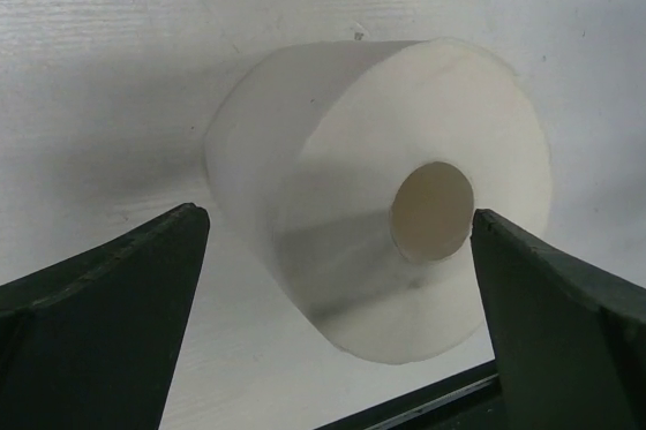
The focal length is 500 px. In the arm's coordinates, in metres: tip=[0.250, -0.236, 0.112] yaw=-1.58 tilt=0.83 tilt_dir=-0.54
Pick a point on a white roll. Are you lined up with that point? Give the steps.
White roll: at (375, 137)
Going straight down, the gripper lands at: (336, 217)
Error right in the picture ≈ 0.013 m
Error up in the picture ≈ 0.023 m
Picture right, in the arm's axes = (cos(yaw), sin(yaw)) = (cos(-1.58), sin(-1.58)) = (-0.009, -1.000)
Picture up, in the arm's axes = (-sin(yaw), cos(yaw)) = (1.000, -0.009)
Move = error right * picture right + error up * picture up = 0.013 * (-0.009, -1.000) + 0.023 * (1.000, -0.009) = (0.023, -0.013) m
Goal = tip + move = (0.250, -0.236) + (0.023, -0.013) = (0.273, -0.249) m
Distance to move = sqrt(0.023^2 + (-0.013)^2) = 0.026 m
Lined up (within 0.02 m)? 0.026 >= 0.02, so no
